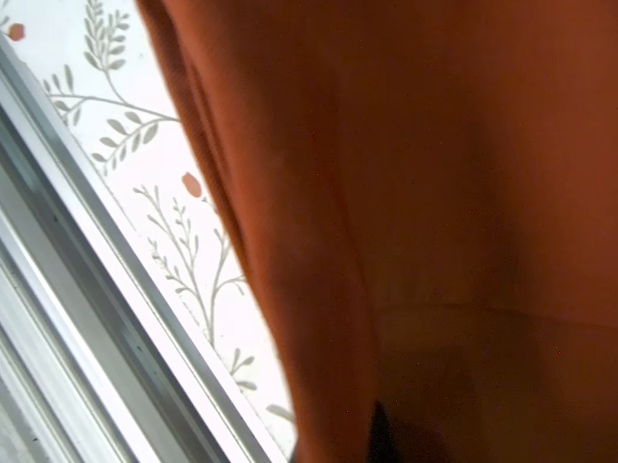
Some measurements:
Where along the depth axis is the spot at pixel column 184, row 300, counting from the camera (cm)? It's about 14.3 cm away.
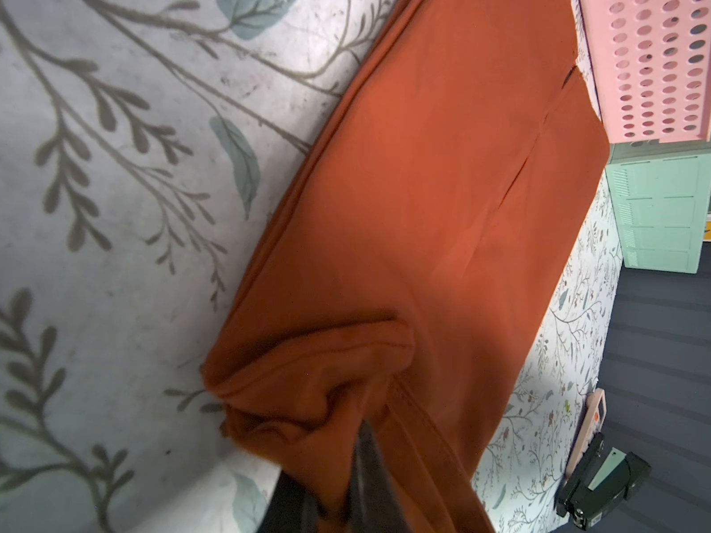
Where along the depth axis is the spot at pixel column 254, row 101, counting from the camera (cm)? It's about 8.7 cm away.
